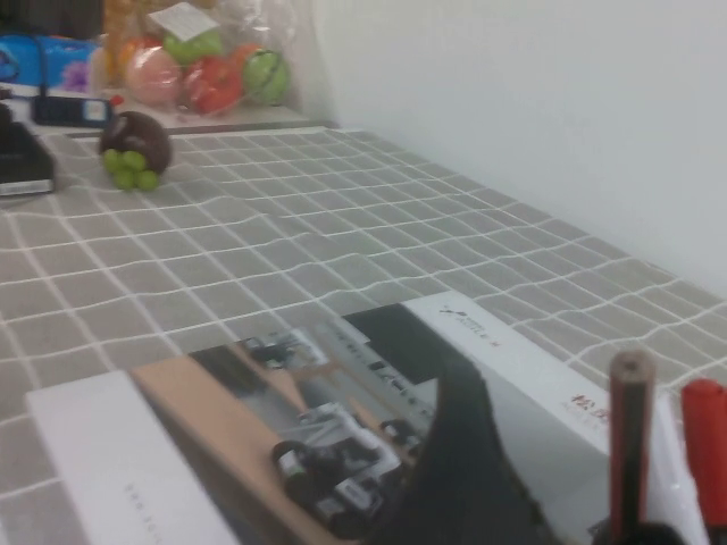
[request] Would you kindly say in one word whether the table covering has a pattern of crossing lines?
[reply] Yes
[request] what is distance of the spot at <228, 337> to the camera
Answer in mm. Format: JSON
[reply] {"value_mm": 449}
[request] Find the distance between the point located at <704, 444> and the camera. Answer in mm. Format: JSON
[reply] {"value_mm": 204}
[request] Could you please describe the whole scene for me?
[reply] A flat, box-like item with printed pictures lies on a covered table in the foreground, partly blocked by a blurry dark shape. Further back are some fruit-like items, a clear plastic bag with more of them inside, and a few dark objects at the left. A plain white wall runs along the right side.
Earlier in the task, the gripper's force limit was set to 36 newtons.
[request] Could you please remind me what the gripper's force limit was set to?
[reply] 36 newtons.
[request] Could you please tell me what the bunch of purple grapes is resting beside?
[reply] The grapes are green, beside a dark purple round object.
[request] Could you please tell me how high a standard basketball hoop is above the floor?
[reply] A standard basketball hoop is 10 feet, or about 3.05 metres, above the floor.
